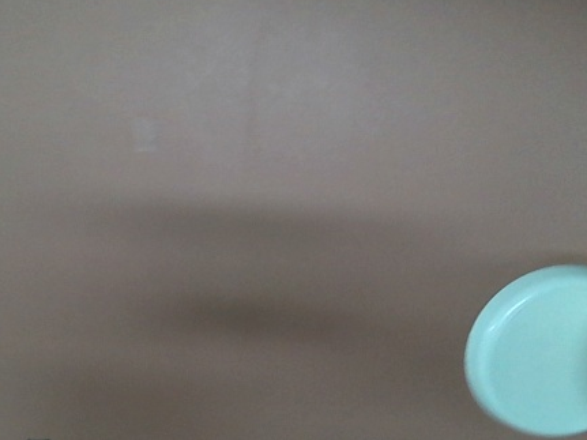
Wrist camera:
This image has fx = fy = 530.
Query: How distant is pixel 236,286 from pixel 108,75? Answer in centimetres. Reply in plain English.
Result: Looks like 23.3 centimetres.
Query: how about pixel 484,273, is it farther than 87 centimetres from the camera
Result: no
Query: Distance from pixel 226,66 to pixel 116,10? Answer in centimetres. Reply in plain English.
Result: They're about 11.0 centimetres apart.
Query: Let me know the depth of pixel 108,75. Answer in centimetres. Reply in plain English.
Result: That's 48.1 centimetres.
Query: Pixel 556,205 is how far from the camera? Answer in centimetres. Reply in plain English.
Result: Pixel 556,205 sits about 53.0 centimetres away.
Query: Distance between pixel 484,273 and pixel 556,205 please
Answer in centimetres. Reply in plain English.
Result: Just about 9.2 centimetres.
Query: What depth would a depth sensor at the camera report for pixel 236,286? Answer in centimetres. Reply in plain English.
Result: Maybe 52.1 centimetres.
